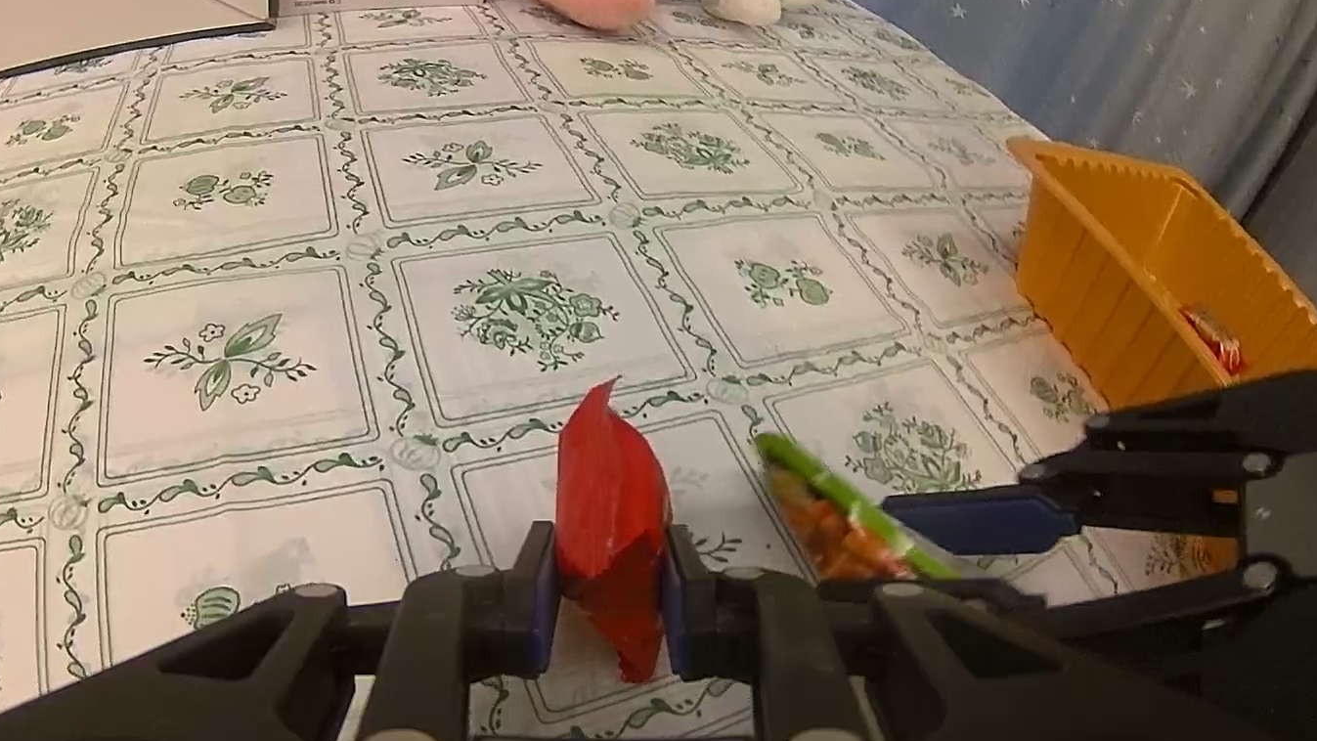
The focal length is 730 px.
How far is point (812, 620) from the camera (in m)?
0.087
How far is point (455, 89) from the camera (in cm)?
32.7
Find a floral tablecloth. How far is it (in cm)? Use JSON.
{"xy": [242, 235], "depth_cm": 23.1}
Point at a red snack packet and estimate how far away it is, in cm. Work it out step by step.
Location: (607, 526)
Edge pixels: (555, 528), (666, 533)
Size in the image = √((666 − 555)² + (533 − 528)²) = 111 px
True size ≈ 2.0 cm
Depth = focal length × true size ÷ size in the image = 730 × 2.0 ÷ 111 = 13.2 cm
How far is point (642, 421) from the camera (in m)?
0.215
